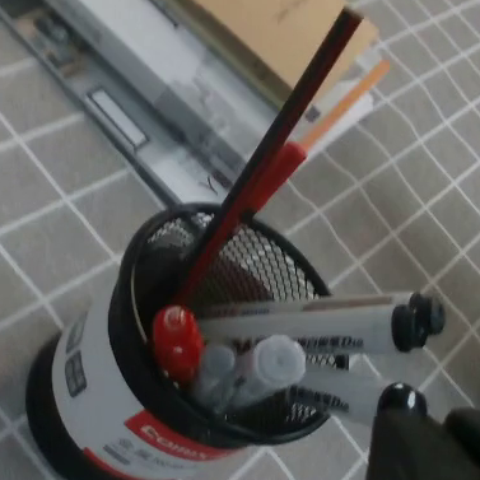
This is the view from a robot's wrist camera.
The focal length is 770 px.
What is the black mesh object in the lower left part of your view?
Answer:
A pen holder
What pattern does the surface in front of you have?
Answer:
Grey with a white grid
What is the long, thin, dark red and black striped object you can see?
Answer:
A pencil
which is deeper the item located at (247, 27) or the tall dark-red pencil located at (279, 141)
Answer:
the item located at (247, 27)
